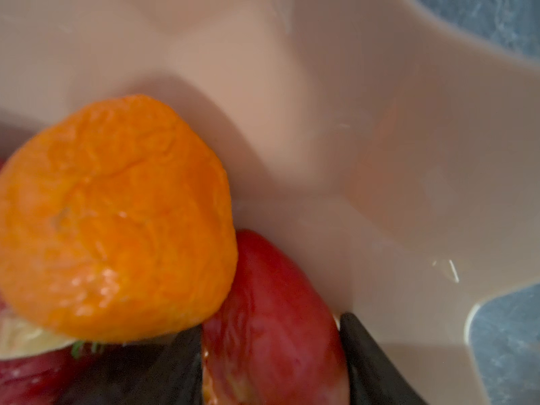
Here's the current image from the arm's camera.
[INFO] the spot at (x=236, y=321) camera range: 7.5 centimetres
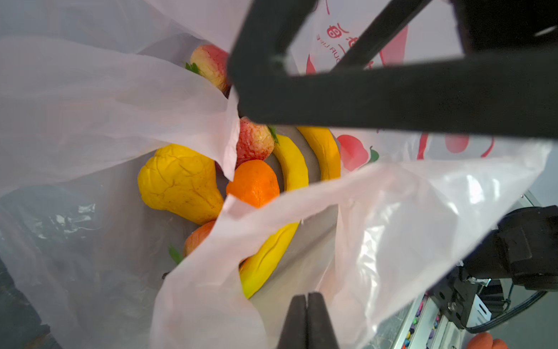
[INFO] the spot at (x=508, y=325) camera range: 34.1 centimetres
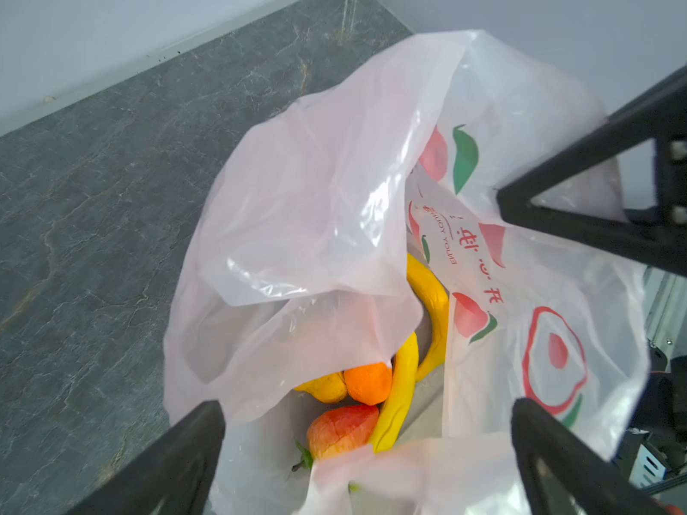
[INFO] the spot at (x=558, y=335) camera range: 15.8 centimetres
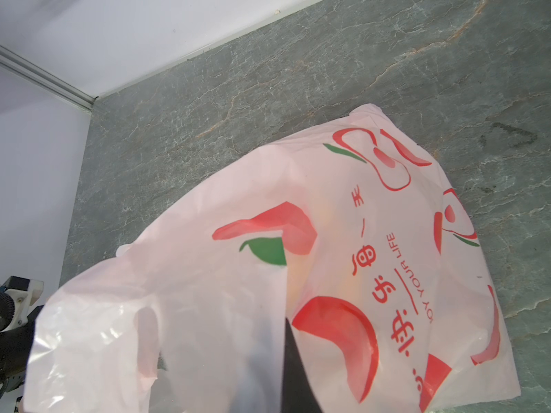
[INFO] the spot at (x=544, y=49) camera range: 26.7 centimetres
